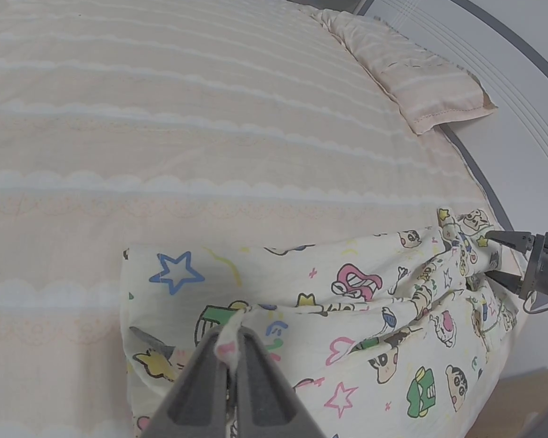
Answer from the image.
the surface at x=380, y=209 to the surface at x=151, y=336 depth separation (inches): 7.3
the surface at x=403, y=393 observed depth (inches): 6.7
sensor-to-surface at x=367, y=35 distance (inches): 27.5
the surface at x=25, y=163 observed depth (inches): 4.4
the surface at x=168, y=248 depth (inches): 5.3
